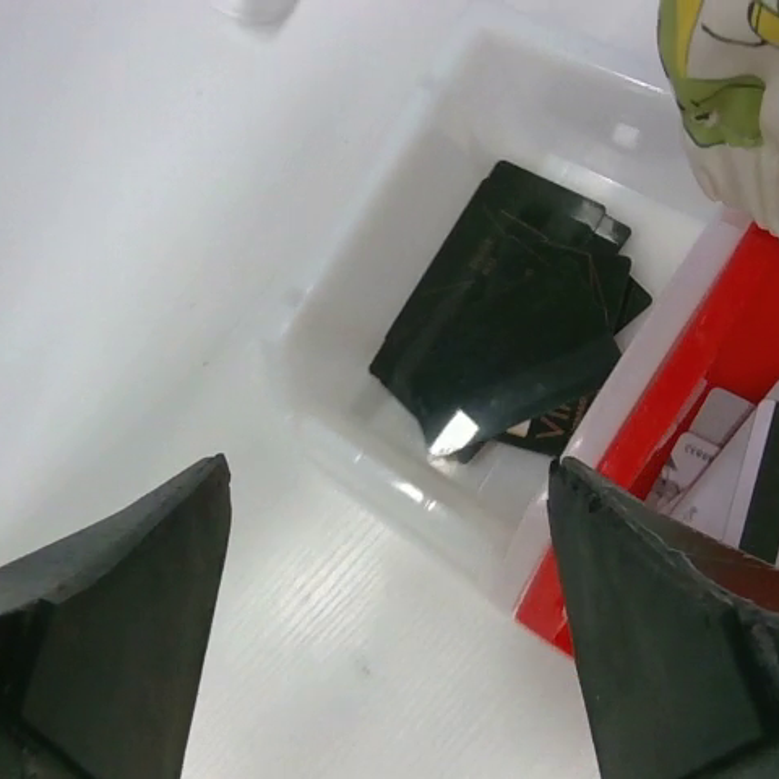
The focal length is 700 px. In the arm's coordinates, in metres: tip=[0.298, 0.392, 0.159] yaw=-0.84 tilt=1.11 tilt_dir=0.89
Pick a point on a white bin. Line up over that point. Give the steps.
White bin: at (533, 98)
Where the gripper would land: (498, 500)
Error right in the image ≈ 0.024 m
Error up in the image ≈ 0.151 m
Image right, in the arm's axes = (cos(yaw), sin(yaw)) = (cos(-0.84), sin(-0.84)) = (0.667, -0.745)
Image up, in the arm's axes = (-sin(yaw), cos(yaw)) = (0.745, 0.667)
Move = error right × image right + error up × image up = 0.024 × (0.667, -0.745) + 0.151 × (0.745, 0.667) = (0.129, 0.083) m
New position = tip + move = (0.298, 0.392) + (0.129, 0.083) = (0.427, 0.475) m
Distance to move = √(0.129² + 0.083²) = 0.153 m
Already lined up (within 0.02 m)? 0.153 ≥ 0.02, so no
